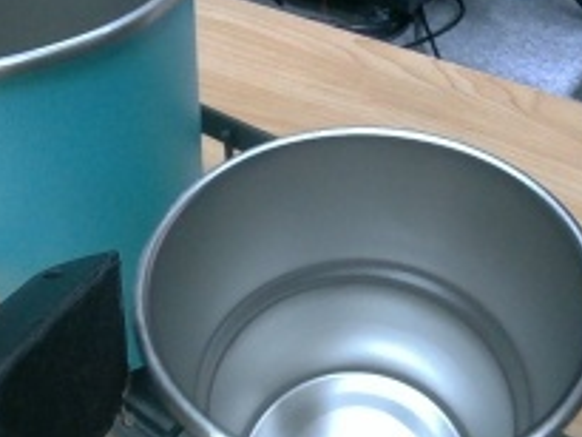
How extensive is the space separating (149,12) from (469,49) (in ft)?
5.254

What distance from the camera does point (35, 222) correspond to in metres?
0.131

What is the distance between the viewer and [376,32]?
5.366 ft

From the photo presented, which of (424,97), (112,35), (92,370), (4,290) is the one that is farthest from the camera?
(424,97)

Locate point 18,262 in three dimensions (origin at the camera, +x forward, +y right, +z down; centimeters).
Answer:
(14.1, -6.2, 1.0)

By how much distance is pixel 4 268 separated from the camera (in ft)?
0.473

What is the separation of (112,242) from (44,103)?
43 millimetres

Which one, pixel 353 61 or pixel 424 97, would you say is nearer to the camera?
pixel 424 97

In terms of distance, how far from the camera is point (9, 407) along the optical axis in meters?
0.062

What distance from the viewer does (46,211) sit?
130 millimetres

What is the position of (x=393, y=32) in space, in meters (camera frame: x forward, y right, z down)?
(1.646, 0.270, -0.485)

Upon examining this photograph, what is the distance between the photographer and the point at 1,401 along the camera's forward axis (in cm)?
6.1

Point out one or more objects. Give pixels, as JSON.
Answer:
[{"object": "steel cup", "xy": [379, 347]}]

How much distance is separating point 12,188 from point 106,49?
34mm

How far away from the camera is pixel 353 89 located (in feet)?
1.247

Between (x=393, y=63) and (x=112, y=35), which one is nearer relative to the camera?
(x=112, y=35)

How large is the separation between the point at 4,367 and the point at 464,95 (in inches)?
13.66

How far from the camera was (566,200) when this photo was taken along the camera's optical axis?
30.2 centimetres
